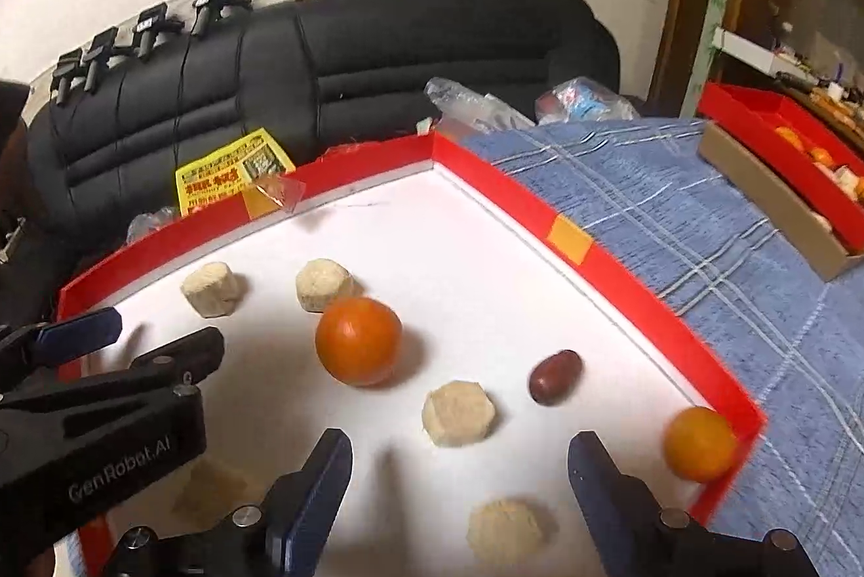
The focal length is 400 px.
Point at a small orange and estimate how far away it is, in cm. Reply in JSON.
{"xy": [700, 442], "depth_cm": 13.4}
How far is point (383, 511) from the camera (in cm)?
13.5
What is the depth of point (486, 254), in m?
0.218
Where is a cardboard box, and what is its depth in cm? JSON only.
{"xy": [765, 189], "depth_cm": 28.1}
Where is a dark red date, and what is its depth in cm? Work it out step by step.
Position in the image: (554, 377)
Edge pixels: (540, 361), (571, 393)
Span in the image = √((571 − 540)² + (393 − 361)²) = 45 px
True span ≈ 1.9 cm
Depth = focal length × true span / span in the image = 400 × 1.9 / 45 = 16.9 cm
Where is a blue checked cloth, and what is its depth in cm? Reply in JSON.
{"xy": [791, 320], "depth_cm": 21.3}
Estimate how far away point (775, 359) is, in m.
0.193
